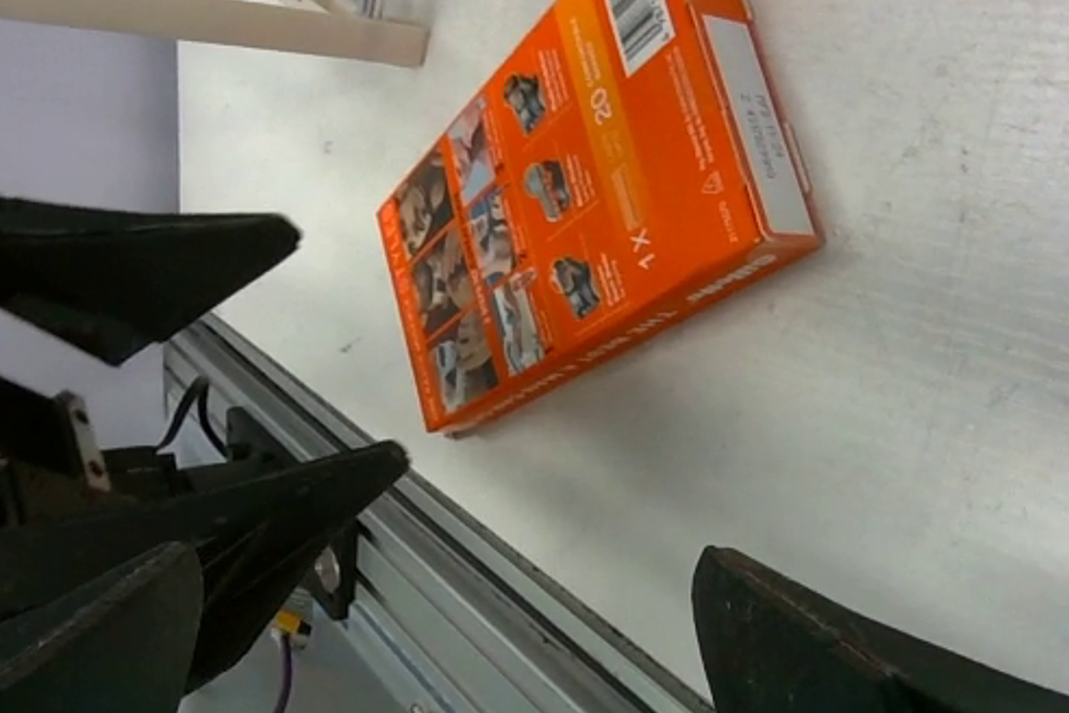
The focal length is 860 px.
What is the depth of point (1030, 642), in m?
0.181
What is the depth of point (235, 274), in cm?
26.0
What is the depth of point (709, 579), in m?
0.137
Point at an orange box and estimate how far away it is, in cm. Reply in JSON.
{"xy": [618, 183], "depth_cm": 23.6}
